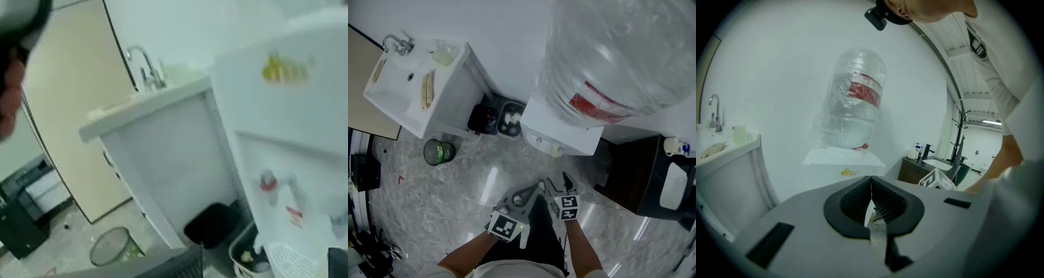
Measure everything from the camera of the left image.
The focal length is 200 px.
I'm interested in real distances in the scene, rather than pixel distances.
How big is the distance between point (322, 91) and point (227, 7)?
54.0 cm

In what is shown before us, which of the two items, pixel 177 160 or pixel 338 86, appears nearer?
pixel 338 86

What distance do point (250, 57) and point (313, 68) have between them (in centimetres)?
7.5

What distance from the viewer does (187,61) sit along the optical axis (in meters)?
0.842

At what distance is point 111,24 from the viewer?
1743mm

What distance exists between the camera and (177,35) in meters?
0.845

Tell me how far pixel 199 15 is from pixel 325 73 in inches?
26.23

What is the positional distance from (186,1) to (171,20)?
146 millimetres

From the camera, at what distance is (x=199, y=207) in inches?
33.31

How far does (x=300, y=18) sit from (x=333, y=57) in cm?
14.5

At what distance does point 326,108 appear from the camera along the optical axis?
12.5cm

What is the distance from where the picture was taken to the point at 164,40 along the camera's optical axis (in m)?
0.964

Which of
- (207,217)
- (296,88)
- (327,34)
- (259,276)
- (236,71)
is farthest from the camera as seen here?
(207,217)

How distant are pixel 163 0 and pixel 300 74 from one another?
917mm

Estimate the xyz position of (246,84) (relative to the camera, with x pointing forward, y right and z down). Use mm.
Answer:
(213, 77, -63)

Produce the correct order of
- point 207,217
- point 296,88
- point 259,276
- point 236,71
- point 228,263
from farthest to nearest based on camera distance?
point 207,217 > point 228,263 > point 259,276 > point 236,71 > point 296,88

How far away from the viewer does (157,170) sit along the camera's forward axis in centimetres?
76.7

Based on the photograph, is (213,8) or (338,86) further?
(213,8)

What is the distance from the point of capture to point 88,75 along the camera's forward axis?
174.0cm

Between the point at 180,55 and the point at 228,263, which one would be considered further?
the point at 180,55

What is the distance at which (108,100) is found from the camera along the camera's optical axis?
71.12 inches

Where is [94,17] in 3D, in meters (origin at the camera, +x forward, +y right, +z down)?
(1.717, -0.761, -1.026)

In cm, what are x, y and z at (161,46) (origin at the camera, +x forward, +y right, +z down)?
(101.8, -8.4, -46.1)
